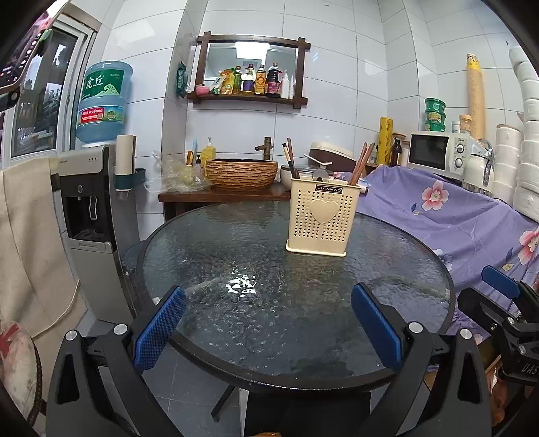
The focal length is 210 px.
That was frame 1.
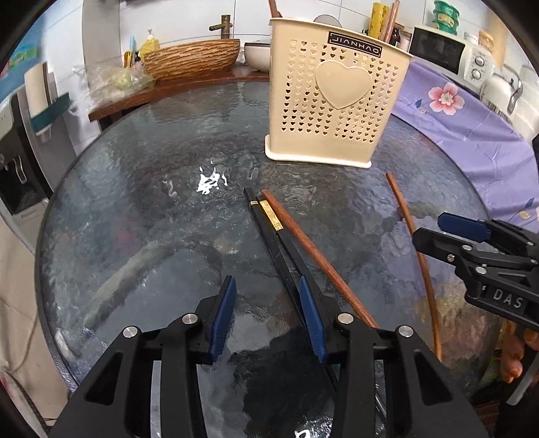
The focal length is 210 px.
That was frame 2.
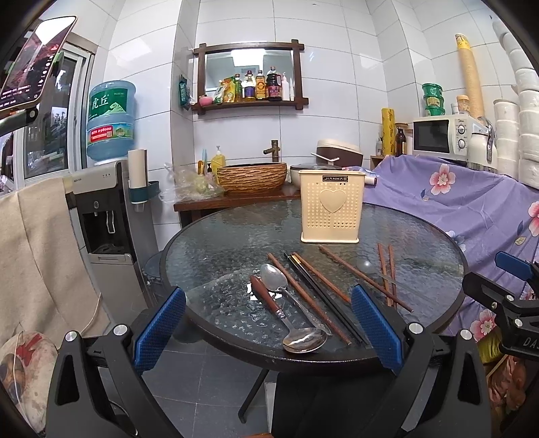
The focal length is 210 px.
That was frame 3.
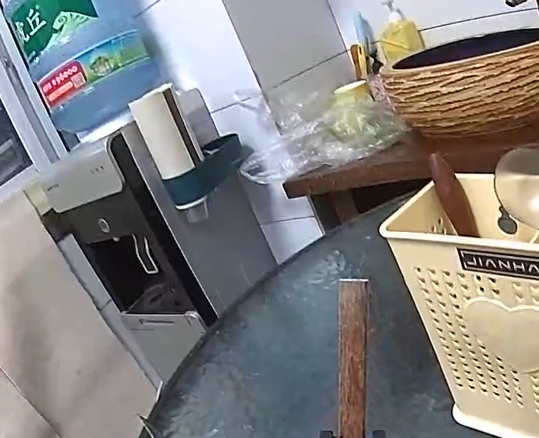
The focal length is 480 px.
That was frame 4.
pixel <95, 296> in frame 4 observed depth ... 117 cm
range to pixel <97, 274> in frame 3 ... 78 cm
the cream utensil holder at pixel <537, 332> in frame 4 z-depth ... 20 cm
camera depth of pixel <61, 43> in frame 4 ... 88 cm
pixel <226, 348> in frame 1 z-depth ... 20 cm
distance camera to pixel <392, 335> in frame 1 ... 6 cm
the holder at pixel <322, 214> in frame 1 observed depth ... 41 cm
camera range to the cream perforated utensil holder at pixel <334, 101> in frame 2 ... 17 cm
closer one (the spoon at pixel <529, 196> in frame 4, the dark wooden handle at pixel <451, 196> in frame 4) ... the spoon
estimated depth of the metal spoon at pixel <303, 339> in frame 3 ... 19 cm
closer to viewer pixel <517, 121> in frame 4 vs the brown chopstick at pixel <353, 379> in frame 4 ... the brown chopstick at pixel <353, 379> in frame 4
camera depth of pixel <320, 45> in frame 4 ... 117 cm
